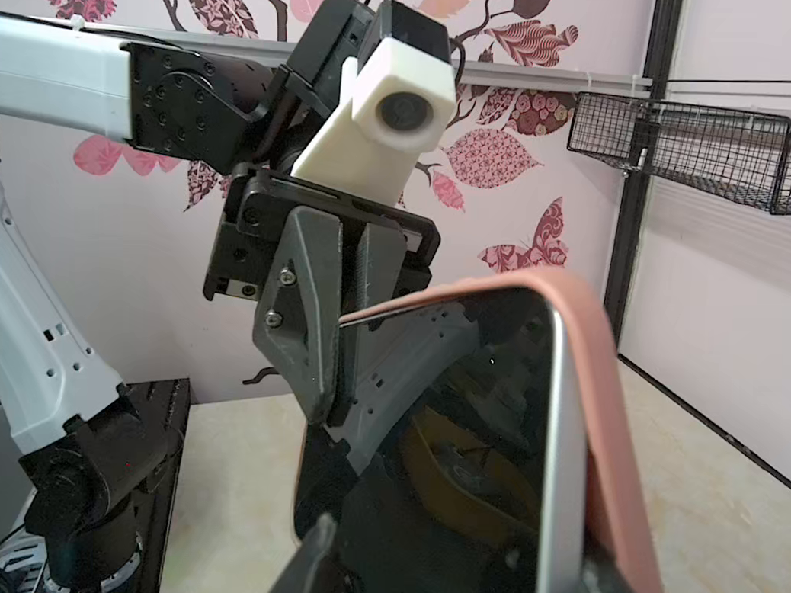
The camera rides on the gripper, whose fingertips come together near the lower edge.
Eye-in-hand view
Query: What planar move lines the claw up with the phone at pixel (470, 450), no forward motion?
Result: 0.4 cm right, 1.4 cm up.
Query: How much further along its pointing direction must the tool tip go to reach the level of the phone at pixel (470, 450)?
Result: 0.9 cm.
